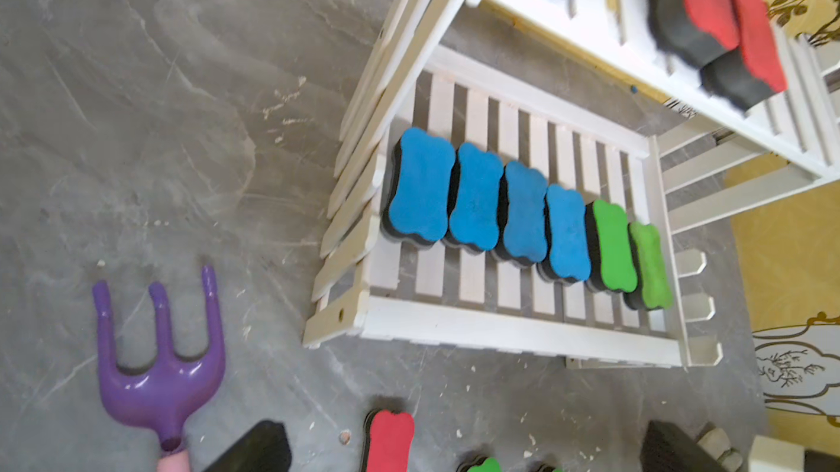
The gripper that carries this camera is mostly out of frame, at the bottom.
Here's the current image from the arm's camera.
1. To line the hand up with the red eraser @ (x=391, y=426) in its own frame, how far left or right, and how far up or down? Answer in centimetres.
5.5 cm to the left / 20.1 cm down
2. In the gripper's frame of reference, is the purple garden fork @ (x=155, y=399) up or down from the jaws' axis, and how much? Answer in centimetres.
13.6 cm down
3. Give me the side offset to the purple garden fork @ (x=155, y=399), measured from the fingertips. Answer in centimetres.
20.7 cm to the left
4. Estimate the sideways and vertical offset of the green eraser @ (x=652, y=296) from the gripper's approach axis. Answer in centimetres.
15.8 cm to the right / 11.0 cm down
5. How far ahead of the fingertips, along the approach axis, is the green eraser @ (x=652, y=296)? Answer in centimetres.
20.1 cm
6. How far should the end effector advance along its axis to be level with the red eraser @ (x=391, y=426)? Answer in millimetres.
156 mm
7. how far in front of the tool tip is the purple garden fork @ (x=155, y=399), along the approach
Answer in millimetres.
127 mm
